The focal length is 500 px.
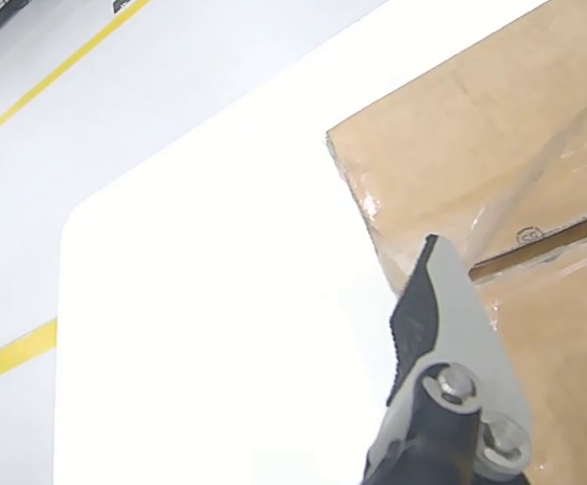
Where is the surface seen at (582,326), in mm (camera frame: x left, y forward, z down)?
(-107, 215, 31)

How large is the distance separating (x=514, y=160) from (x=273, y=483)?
29.1 centimetres

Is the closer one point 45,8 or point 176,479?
point 176,479

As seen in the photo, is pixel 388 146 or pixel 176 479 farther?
pixel 176 479

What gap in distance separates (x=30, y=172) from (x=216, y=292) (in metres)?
1.823

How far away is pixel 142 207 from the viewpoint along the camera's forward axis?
60.4cm

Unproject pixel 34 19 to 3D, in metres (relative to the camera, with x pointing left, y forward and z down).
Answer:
(1.549, 2.708, -1.368)

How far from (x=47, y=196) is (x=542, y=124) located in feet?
6.237

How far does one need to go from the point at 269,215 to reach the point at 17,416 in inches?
52.08

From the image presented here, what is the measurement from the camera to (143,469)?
45.1 cm

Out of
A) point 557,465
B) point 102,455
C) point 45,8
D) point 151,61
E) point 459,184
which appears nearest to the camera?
point 557,465

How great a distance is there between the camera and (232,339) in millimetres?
469

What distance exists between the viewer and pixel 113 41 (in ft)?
6.877

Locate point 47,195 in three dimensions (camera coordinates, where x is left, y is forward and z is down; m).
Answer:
(0.958, 1.823, -0.183)

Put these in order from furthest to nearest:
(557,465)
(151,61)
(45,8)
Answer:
(45,8)
(151,61)
(557,465)

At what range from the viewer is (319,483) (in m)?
0.387

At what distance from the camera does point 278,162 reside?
53.6cm

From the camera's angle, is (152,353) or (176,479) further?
(152,353)

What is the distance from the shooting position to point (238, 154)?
0.568 m

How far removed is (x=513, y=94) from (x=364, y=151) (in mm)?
76

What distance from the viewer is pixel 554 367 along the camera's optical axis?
8.44 inches

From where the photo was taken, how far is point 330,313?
1.448ft

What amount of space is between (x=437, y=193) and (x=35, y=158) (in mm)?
2113
